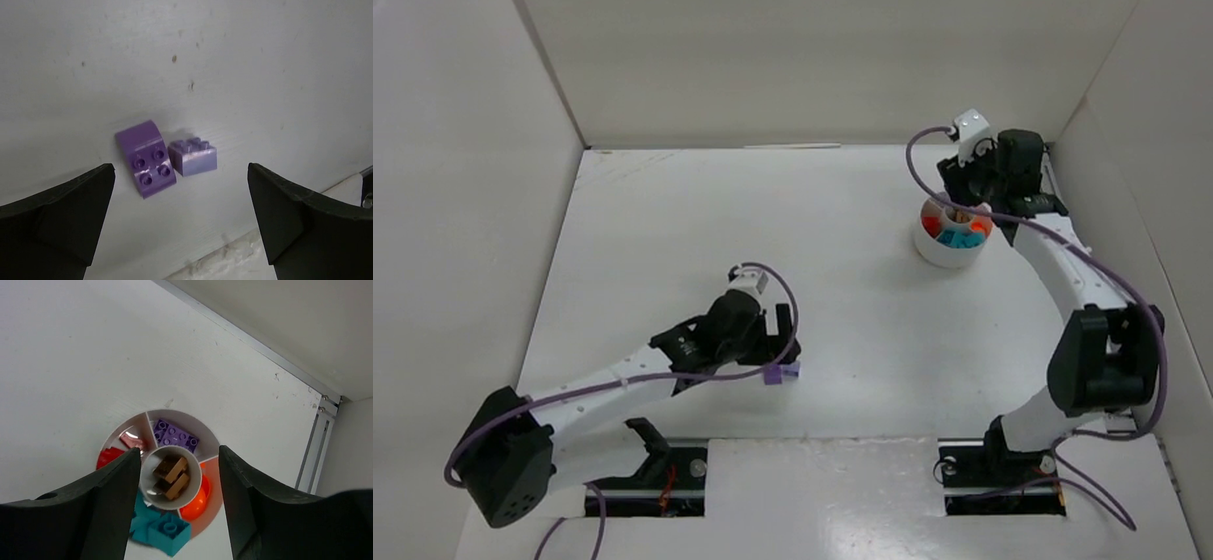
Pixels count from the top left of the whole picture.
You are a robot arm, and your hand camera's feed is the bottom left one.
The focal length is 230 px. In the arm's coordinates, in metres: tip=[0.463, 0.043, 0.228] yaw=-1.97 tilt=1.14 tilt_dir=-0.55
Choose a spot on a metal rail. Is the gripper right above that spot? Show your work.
Metal rail: at (312, 446)
Where the gripper would land: (153, 462)
Offset right in the image: about 0.329 m
Offset up in the image: about 0.040 m
Image right, in the arm's axes = (cos(yaw), sin(yaw)) = (cos(-1.97), sin(-1.97)) = (-0.389, -0.921)
Image up, in the arm's axes = (-sin(yaw), cos(yaw)) = (0.921, -0.389)
Move = offset right * image right + offset up * image up = 0.329 * (-0.389, -0.921) + 0.040 * (0.921, -0.389) = (-0.091, -0.319) m
New position = tip + move = (0.463, 0.043) + (-0.091, -0.319) = (0.372, -0.276) m
Length of the move = sqrt((-0.091)^2 + (-0.319)^2) = 0.332 m
Lined up (within 0.02 m)? 0.332 >= 0.02, so no
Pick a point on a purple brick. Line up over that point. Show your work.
Purple brick: at (173, 436)
Where the gripper would land: (153, 462)
Offset right in the image: about 0.029 m
Offset up in the image: about 0.033 m
Image right, in the arm's axes = (cos(yaw), sin(yaw)) = (cos(-1.97), sin(-1.97)) = (-0.389, -0.921)
Image up, in the arm's axes = (-sin(yaw), cos(yaw)) = (0.921, -0.389)
Move = offset right * image right + offset up * image up = 0.029 * (-0.389, -0.921) + 0.033 * (0.921, -0.389) = (0.019, -0.040) m
New position = tip + move = (0.463, 0.043) + (0.019, -0.040) = (0.482, 0.003) m
Length of the move = sqrt(0.019^2 + (-0.040)^2) = 0.044 m
Lined up to begin with (within 0.02 m)? 0.044 >= 0.02, so no
